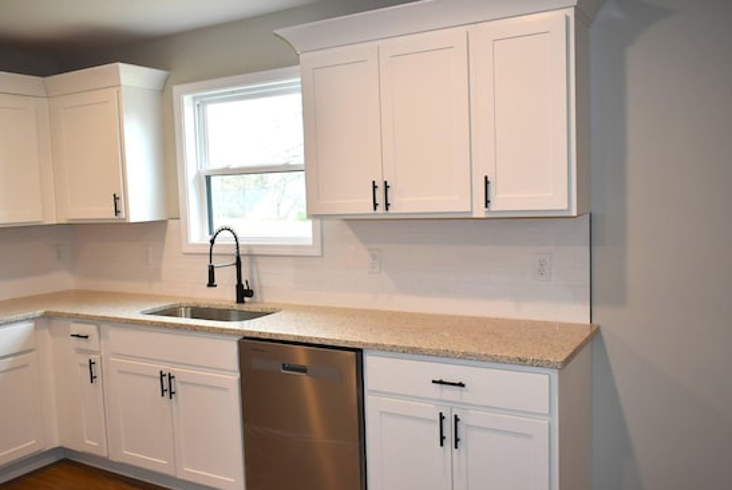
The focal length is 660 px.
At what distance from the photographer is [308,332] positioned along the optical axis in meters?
2.75

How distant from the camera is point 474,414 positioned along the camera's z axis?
7.82 feet

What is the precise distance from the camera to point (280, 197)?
358 cm

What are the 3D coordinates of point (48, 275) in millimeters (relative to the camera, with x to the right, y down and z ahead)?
(-2064, 196, 4263)

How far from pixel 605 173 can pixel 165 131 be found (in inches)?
96.7

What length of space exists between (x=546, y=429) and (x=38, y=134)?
10.7 ft

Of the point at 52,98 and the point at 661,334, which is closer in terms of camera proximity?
the point at 661,334

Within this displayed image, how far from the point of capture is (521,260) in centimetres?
286

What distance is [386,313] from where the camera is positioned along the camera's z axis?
3.12 metres

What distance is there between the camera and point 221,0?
316cm

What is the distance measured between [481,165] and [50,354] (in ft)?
8.39

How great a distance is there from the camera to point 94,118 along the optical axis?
370cm

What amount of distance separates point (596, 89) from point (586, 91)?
0.08m

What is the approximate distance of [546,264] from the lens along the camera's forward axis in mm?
2800

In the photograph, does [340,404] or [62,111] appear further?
[62,111]

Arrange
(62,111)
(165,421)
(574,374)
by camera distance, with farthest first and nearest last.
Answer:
(62,111), (165,421), (574,374)

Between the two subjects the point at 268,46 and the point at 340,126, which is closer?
the point at 340,126

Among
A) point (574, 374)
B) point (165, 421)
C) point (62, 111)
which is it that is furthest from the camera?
point (62, 111)

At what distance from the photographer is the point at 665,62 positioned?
2544 mm

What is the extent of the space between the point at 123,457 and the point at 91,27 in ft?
7.50

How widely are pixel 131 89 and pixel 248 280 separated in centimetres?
124

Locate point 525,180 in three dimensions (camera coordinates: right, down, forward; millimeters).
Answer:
(592, -241, 2495)

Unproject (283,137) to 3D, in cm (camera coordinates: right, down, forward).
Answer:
(-44, -57, 352)
